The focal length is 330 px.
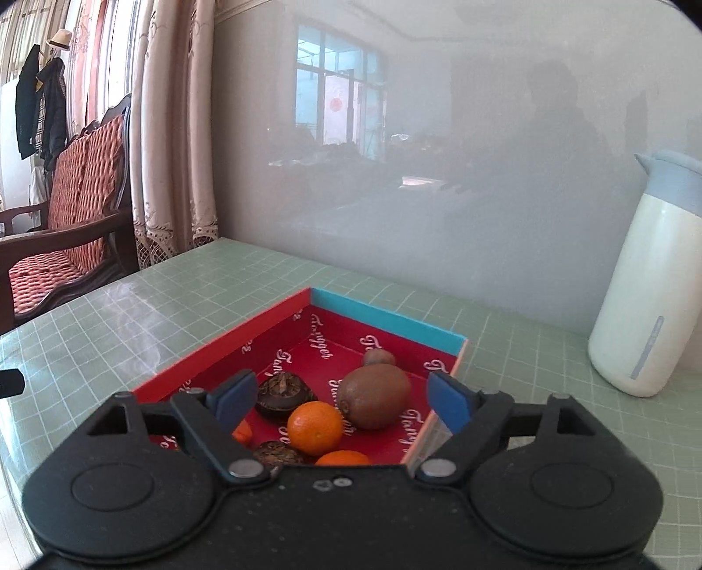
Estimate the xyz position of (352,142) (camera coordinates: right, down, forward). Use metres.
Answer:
(0.012, -0.243, 0.465)

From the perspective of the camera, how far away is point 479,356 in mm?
326

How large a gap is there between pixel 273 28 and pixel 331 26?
138 millimetres

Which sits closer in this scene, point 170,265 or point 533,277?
point 533,277

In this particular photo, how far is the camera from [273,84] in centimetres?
49.2

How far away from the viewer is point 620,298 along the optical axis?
0.835ft

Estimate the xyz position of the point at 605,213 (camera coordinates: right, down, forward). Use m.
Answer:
(0.327, -0.108, 0.305)

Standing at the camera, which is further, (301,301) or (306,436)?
(301,301)

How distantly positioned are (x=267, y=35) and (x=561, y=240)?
0.612 metres

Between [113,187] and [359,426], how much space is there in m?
0.836

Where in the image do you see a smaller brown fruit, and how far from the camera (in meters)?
[378, 358], 0.272 meters

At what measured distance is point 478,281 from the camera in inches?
17.36

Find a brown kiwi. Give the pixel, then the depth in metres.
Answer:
[374, 401], 0.222 metres

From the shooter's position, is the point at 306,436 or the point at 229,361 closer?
the point at 306,436

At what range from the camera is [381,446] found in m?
0.224

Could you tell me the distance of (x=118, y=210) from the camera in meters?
0.637

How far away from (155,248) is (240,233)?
194 millimetres

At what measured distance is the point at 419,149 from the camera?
1.364 feet

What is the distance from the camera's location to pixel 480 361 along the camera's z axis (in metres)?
0.319

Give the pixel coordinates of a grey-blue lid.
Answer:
(675, 181)
